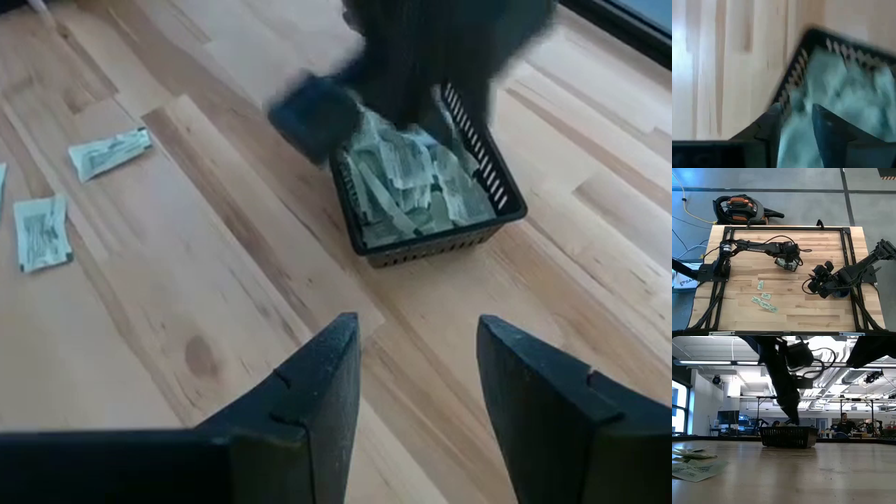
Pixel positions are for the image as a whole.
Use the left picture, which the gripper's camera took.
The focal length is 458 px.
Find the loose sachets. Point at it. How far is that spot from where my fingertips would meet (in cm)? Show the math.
Where the fingertips would meet: at (426, 330), depth ≈ 10.9 cm
Loose sachets: at (41, 230), depth ≈ 33.6 cm
Forward = object depth - fingertip depth = 33.6 - 10.9 = 22.7 cm
Right of the fingertips ≈ -26.4 cm
Down from the fingertips ≈ -3.5 cm
Distance = √(forward² + right² + down²) = √(22.7² + (-26.4)² + (-3.5)²) = 35.0 cm
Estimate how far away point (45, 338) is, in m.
0.299
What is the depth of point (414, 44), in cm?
21.2
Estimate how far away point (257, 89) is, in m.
0.409
